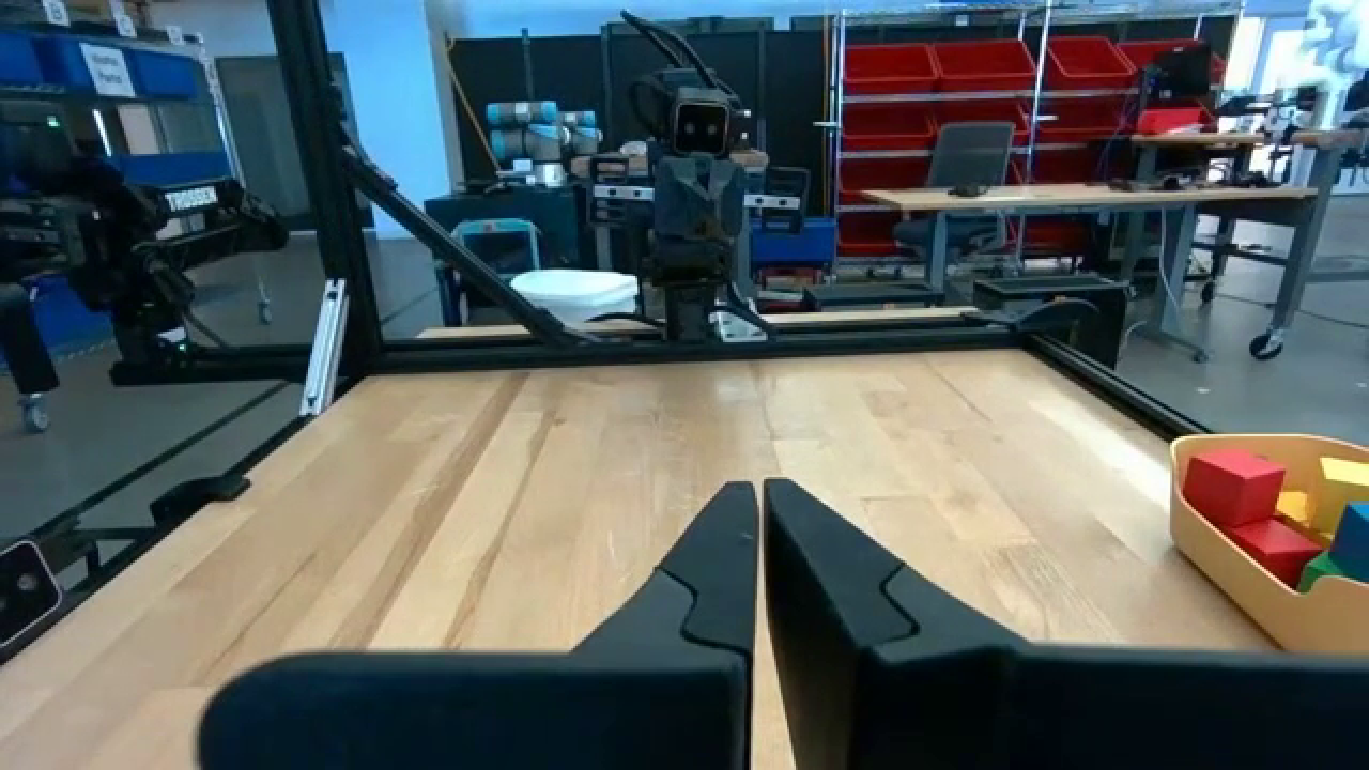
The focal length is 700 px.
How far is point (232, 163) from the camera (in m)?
3.776
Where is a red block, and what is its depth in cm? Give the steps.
Pixel: (1233, 482)
Endpoints: (1221, 525), (1242, 449)
Span in the image = √((1242 − 1221)² + (525 − 449)²) = 79 px
Physical span ≈ 4.4 cm
Distance = focal length × physical span / span in the image = 700 × 4.4 / 79 = 39.0 cm
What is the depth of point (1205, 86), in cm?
354.7
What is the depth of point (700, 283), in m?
0.745
